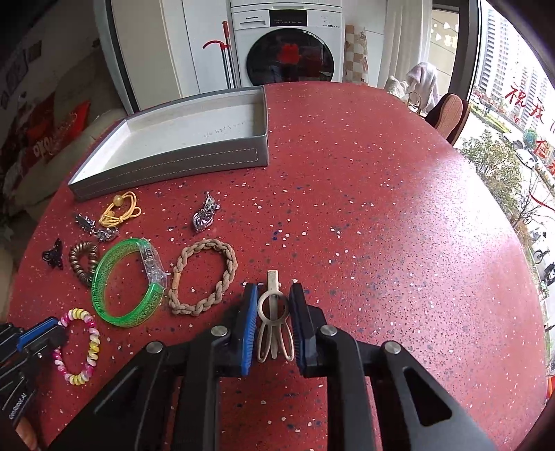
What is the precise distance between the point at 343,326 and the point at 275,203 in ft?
0.37

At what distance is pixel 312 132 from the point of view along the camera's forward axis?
258 mm

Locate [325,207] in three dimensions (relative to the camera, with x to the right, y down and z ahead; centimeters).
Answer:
(4.6, -2.5, 17.8)

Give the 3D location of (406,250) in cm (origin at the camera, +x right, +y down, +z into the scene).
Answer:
(10.8, 1.1, 14.7)

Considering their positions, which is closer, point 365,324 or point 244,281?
point 365,324

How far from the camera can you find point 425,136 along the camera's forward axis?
25.8 centimetres

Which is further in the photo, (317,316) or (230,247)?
(230,247)

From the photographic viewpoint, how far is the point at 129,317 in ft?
0.38

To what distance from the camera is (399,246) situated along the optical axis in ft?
0.49

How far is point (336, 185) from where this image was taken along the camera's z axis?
0.19 meters

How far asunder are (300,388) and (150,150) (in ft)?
1.11

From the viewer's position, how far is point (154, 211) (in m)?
0.19

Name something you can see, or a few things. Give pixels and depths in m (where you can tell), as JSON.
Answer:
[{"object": "red speckled table", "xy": [381, 207], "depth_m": 0.174}, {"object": "braided bracelet", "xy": [205, 277]}, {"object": "cream hair clip", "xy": [273, 312], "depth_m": 0.117}, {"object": "silver brooch", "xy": [205, 215], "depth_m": 0.175}]

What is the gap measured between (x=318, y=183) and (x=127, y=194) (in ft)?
0.70

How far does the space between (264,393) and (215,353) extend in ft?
0.21

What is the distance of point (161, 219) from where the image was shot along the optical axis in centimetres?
18.4

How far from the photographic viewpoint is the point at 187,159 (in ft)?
0.65

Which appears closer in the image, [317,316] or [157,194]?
[317,316]
